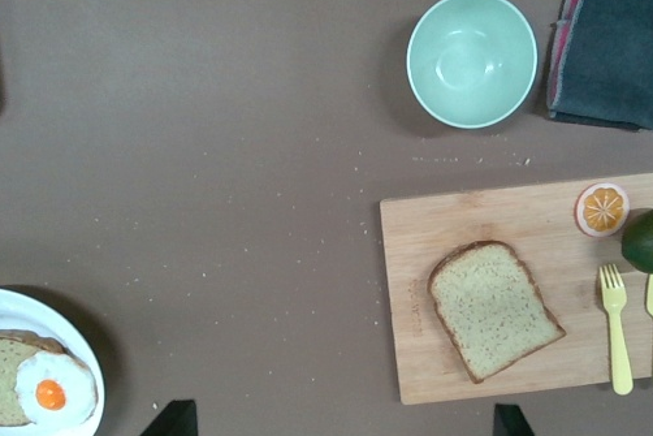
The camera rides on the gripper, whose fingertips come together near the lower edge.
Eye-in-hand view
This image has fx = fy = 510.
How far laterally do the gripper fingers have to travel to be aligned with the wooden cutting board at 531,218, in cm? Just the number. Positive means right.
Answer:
17.1
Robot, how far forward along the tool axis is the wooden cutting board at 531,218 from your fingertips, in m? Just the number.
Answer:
0.374
